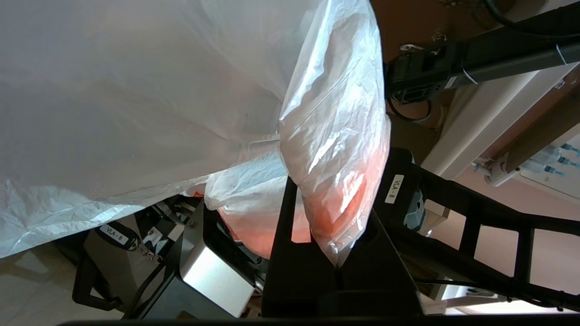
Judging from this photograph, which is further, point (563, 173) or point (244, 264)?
point (563, 173)

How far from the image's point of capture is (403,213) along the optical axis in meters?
0.299

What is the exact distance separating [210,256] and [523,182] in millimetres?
1156

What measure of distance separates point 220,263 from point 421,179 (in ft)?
0.956

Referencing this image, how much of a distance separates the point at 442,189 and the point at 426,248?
0.077 m

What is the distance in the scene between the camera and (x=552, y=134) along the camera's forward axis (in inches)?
35.08

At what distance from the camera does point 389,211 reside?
0.304 metres

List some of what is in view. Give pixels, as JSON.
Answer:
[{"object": "bag", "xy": [335, 136]}]

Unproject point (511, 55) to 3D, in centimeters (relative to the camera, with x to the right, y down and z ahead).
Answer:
(29.0, -14.8, 38.4)

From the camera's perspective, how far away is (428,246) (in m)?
0.293

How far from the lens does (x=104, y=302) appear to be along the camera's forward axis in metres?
0.579

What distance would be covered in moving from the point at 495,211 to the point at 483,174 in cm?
93.1

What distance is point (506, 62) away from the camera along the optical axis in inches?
15.40

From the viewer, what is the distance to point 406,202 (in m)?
0.305

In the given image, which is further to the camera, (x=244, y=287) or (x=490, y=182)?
(x=490, y=182)

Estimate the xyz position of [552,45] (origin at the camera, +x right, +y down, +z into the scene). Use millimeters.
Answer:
(310, -146, 347)

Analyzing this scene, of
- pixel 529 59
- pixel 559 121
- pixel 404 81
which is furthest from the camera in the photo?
pixel 559 121

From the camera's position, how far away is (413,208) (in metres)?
0.307
